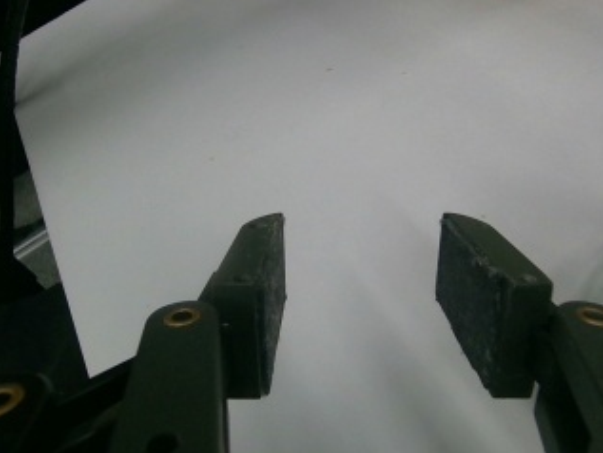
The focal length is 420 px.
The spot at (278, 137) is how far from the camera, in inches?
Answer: The depth is 9.1 in.
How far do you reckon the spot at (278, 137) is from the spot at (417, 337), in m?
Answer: Close to 0.132 m.
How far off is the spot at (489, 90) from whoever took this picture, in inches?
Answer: It's about 8.1 in away.
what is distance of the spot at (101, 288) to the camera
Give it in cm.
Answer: I'd say 21.7 cm.
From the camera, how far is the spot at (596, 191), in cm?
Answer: The spot at (596, 191) sits about 16.2 cm away.
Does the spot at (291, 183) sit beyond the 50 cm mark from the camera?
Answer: nope
